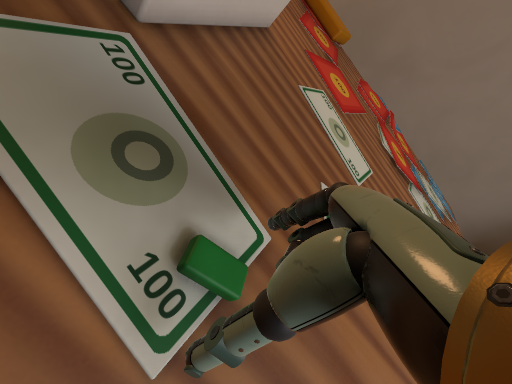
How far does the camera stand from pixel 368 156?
1.893ft

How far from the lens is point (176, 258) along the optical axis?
0.149m

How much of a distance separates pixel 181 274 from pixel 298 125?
0.297 meters

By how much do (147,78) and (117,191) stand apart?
10.9cm

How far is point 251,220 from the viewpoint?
0.684 ft

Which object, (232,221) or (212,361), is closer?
(212,361)

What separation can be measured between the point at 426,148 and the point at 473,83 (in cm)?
43.6

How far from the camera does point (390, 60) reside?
59.16 inches

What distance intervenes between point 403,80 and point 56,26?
6.043 feet

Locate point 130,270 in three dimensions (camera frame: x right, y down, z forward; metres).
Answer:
(-0.068, 0.043, 0.129)

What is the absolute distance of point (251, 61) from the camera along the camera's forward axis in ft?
1.178

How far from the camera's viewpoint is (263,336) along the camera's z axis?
87 mm

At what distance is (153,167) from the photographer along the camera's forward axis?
16.6 centimetres

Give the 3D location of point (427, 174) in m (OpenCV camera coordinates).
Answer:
(0.820, -0.084, 1.142)

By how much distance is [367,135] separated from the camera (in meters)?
0.667

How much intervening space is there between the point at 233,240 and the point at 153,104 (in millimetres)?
125

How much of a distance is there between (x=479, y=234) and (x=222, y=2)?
239.2 centimetres

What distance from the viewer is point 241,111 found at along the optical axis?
0.280 m

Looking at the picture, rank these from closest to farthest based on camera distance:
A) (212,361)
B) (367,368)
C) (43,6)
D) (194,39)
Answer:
(212,361)
(43,6)
(367,368)
(194,39)

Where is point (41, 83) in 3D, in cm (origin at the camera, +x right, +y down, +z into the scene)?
(-12.6, -6.4, 14.0)

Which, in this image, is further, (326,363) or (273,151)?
(273,151)

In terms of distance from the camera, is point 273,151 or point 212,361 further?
point 273,151

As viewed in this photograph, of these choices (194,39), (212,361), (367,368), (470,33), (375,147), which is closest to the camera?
(212,361)
